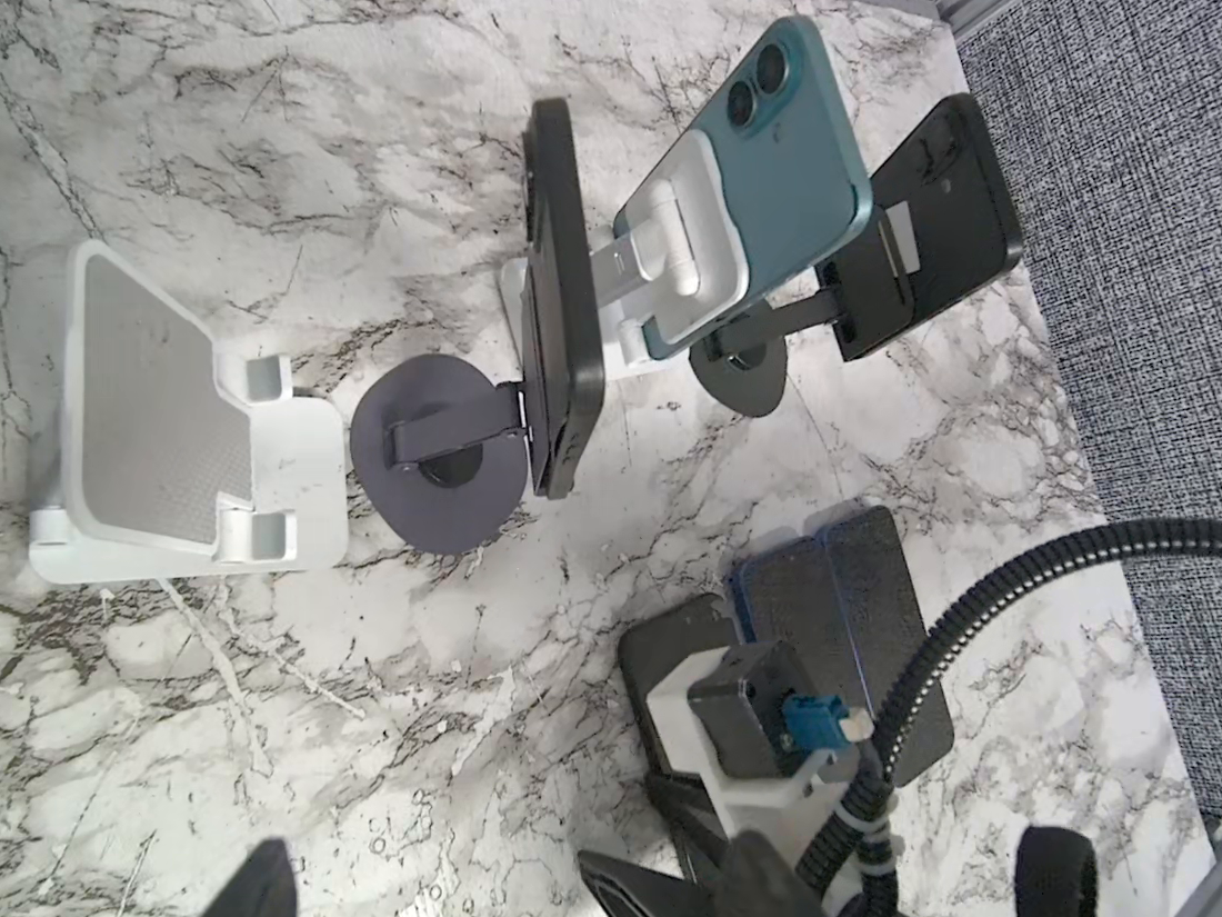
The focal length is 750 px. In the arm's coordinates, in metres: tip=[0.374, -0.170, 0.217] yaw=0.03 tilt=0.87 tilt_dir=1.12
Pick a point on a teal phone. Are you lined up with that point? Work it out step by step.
Teal phone: at (797, 188)
Where the gripper would land if lowered vertically: (216, 756)
Offset right in the picture: about 0.142 m
Offset up in the picture: about 0.171 m
Picture right, in the arm's axes = (cos(yaw), sin(yaw)) = (cos(0.03), sin(0.03)) = (1.000, 0.030)
Picture up, in the arm's axes = (-sin(yaw), cos(yaw)) = (-0.030, 1.000)
Move = offset right * picture right + offset up * picture up = 0.142 * (1.000, 0.030) + 0.171 * (-0.030, 1.000) = (0.137, 0.175) m
Target = tip + move = (0.374, -0.170) + (0.137, 0.175) = (0.511, 0.005) m
Length of the move = sqrt(0.137^2 + 0.175^2) = 0.222 m
Lined up (within 0.02 m)? 0.222 >= 0.02, so no
